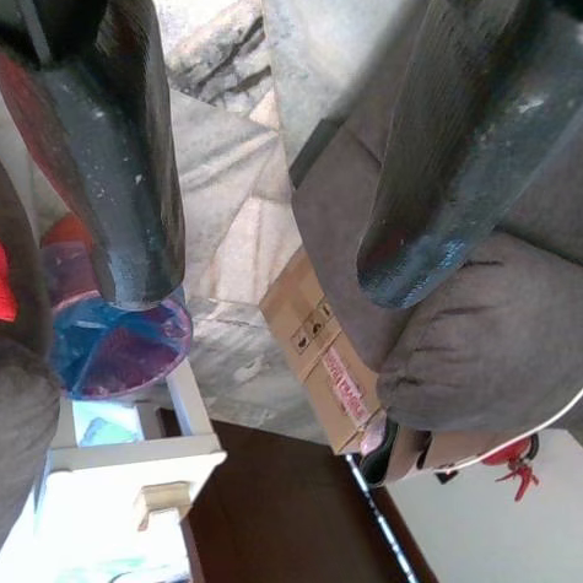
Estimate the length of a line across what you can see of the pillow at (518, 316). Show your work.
Actual size ≈ 26.2 cm
Endpoints: (454, 428), (554, 255)
Size in pixels = √((554 − 454)² + (428 − 255)²) = 200 px
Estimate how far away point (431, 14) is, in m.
0.074
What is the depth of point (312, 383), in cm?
106.3
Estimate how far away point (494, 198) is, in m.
0.064
